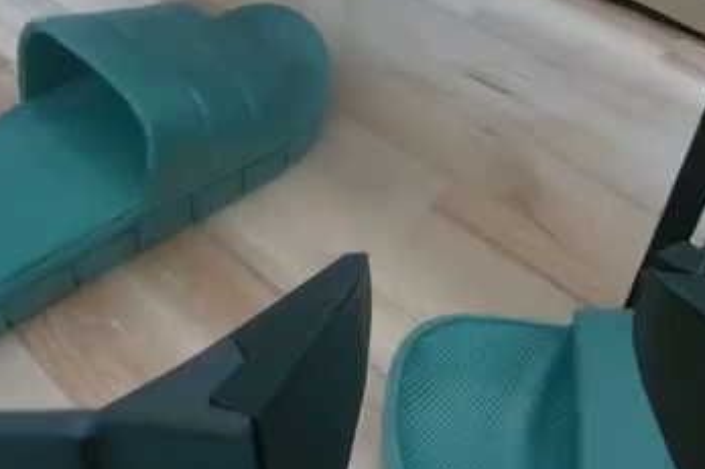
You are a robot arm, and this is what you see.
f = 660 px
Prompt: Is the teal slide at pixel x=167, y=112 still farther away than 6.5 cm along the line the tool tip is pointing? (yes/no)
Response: yes

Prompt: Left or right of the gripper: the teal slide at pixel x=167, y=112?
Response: left

